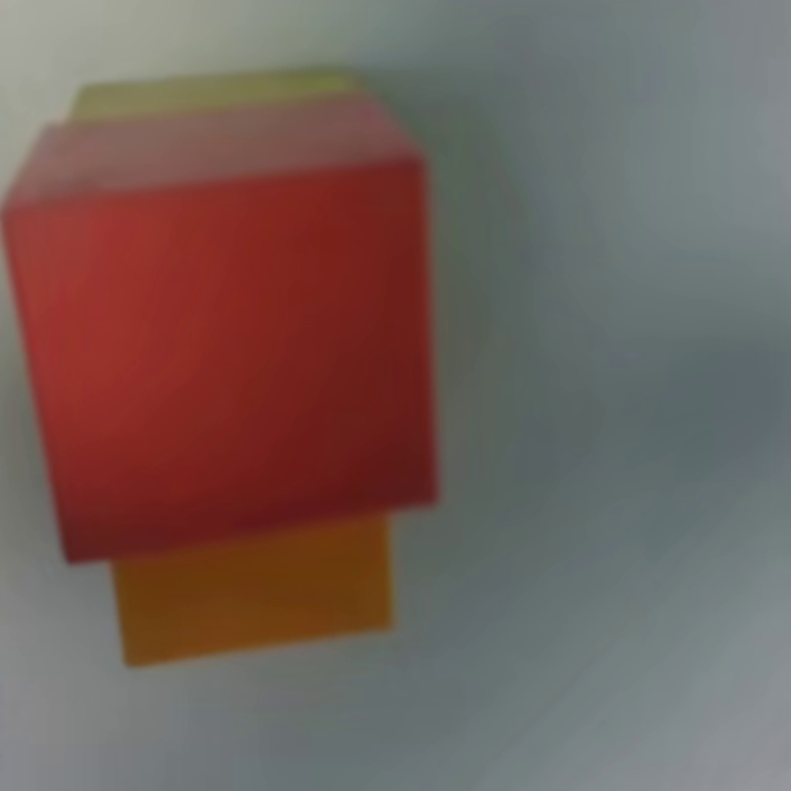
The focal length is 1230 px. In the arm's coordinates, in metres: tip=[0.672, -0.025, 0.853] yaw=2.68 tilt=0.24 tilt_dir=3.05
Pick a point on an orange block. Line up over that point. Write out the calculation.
Orange block: at (311, 583)
Where the gripper would land: (346, 515)
Gap right in the image ~ -0.001 m
Gap up in the image ~ -0.021 m
Image right, in the arm's axes = (cos(yaw), sin(yaw)) = (cos(2.68), sin(2.68)) = (-0.895, 0.445)
Image up, in the arm's axes = (-sin(yaw), cos(yaw)) = (-0.445, -0.895)
Move = gap right * image right + gap up * image up = -0.001 * (-0.895, 0.445) + (-0.021) * (-0.445, -0.895) = (0.010, 0.018) m
Goal = tip + move = (0.672, -0.025) + (0.010, 0.018) = (0.682, -0.007) m
Distance to move = sqrt(0.010**2 + 0.018**2) = 0.021 m
Lined up before moving (within 0.02 m)? 0.021 >= 0.02, so no
